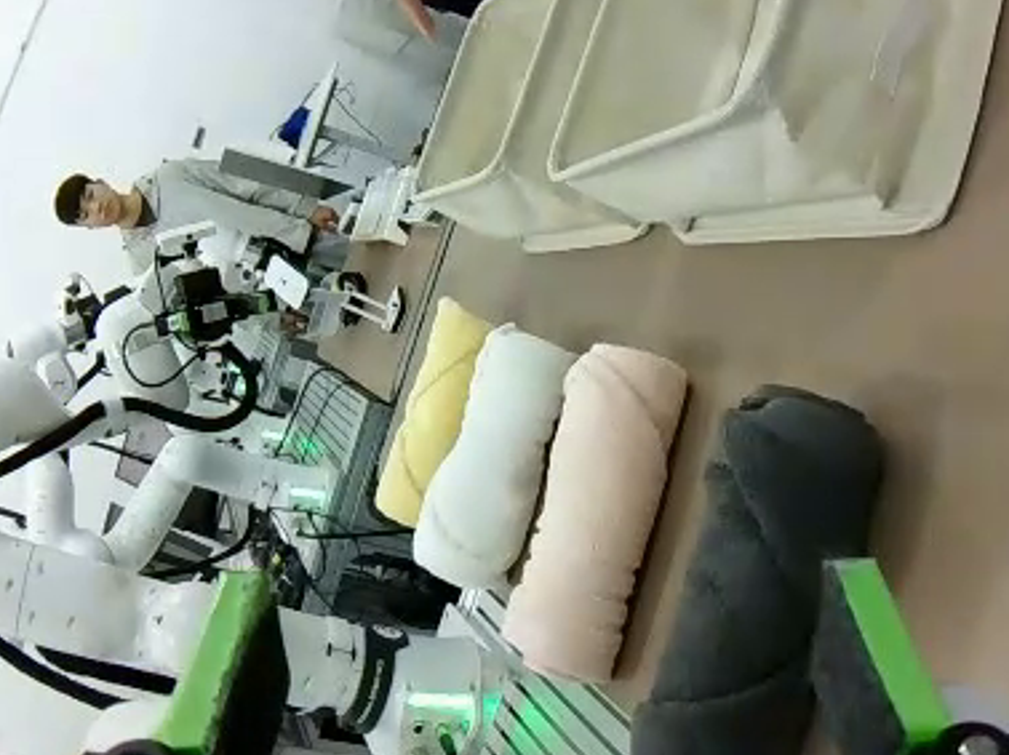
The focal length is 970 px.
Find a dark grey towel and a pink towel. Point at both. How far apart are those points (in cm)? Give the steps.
Dark grey towel: at (796, 473), depth ≈ 41.8 cm
Pink towel: at (625, 396), depth ≈ 60.4 cm
Difference in the image plane ≈ 6.9 cm
Depth difference = 60.4 - 41.8 = 18.6 cm
Total distance = √(difference in the image plane² + depth difference²) = √(6.9² + 18.6²) = 19.8 cm
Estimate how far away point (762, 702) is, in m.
0.409
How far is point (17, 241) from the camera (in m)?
4.107
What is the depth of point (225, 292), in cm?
121.8
